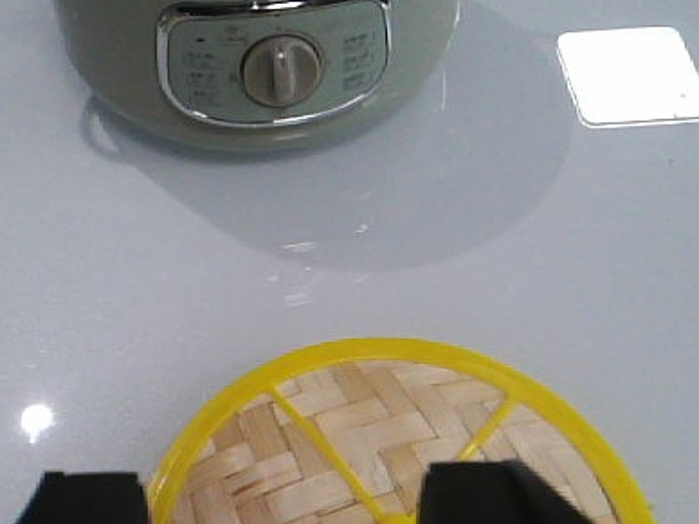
Query: Could you estimate how far pixel (305, 71) is from the camera? Use mm. No need to be exact.
Result: ~452 mm
Query: Pick the nearer of pixel (166, 389) and pixel (609, 143).
Result: pixel (166, 389)
Query: So how far away from us is pixel (143, 161) in this picture? Use mm. No need to be exact.
Result: ~531 mm
Query: Give me the range from the camera to pixel (154, 382). Use mm. No need to be exact.
Result: ~441 mm
Query: What's the camera's distance to pixel (386, 301)? Use mm. No need to be exact.
Result: ~478 mm
Query: How far away does pixel (31, 225) sit from the point where this was shot? Use mm. No need to be exact.
Result: ~498 mm
